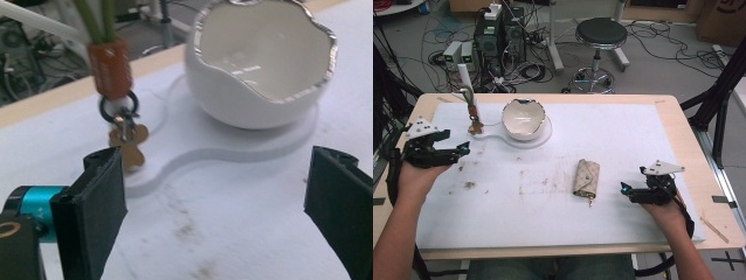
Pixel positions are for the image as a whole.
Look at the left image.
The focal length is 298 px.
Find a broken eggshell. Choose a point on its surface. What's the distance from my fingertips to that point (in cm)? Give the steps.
Where the fingertips would meet: pixel (215, 183), depth ≈ 11.4 cm
Broken eggshell: pixel (263, 62), depth ≈ 32.4 cm
Ahead = object depth - fingertip depth = 32.4 - 11.4 = 21.0 cm
Right of the fingertips ≈ 7.0 cm
Down from the fingertips ≈ -11.9 cm
Straight-line distance = √(ahead² + right² + down²) = √(21.0² + 7.0² + (-11.9)²) = 25.1 cm
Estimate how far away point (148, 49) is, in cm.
176.6
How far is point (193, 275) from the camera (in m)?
0.215
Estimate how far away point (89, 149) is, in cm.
30.6
